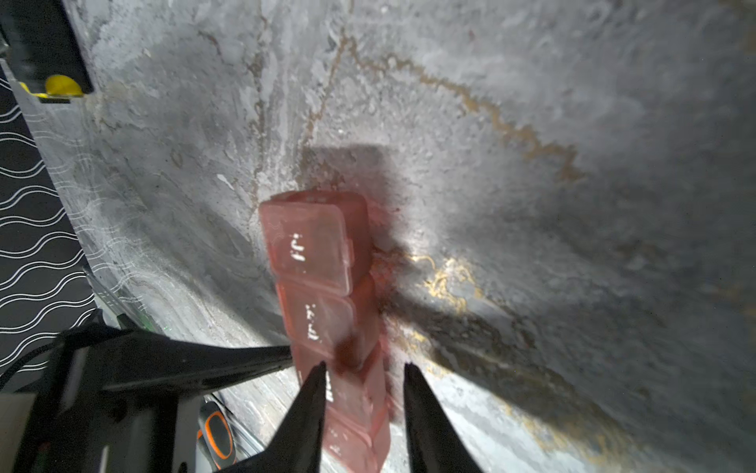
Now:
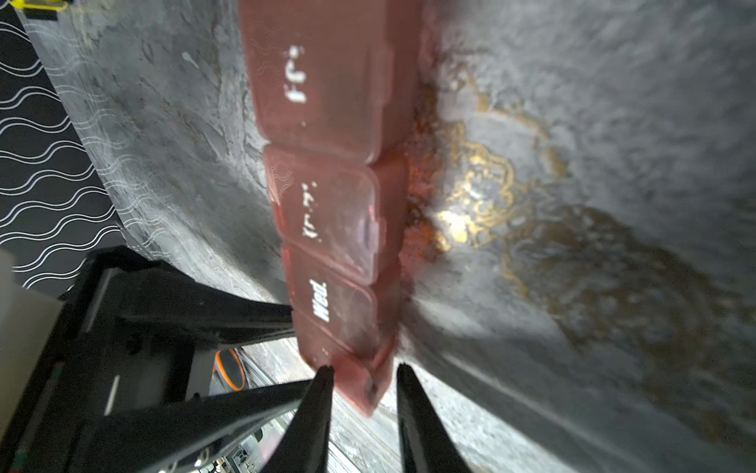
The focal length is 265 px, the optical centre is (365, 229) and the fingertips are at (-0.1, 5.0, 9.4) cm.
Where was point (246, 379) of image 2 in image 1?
[233, 444]
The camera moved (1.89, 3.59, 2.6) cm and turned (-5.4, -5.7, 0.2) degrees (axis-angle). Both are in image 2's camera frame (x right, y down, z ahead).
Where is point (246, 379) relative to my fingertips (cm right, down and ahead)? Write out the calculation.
In image 1: (233, 444)
Lens distortion: small
Corrected for the turn = (233, 444) rotated by (5.4, 5.7, -0.2) degrees = (272, 398)
Parallax in x = 272 - 246 = 26 px
Pixels from centre = 272 - 365 = -93 px
Depth = (focal length * move right - pixels from centre * move ahead) / parallax = (265 * 1.89 - (-93) * 2.6) / 26 = (500.85 - (-241.8)) / 26 = 742.65 / 26 = 28.6 cm
Right of the camera ~ -12.9 cm
Down from the camera ~ 15.2 cm
From the fingertips = (right, down, depth) - fingertips = (-12.9, 15.2, 28.6) - (-0.1, 5.0, 9.4) = (-12.8, 10.2, 19.2) cm
Is that point where the fingertips would close? no
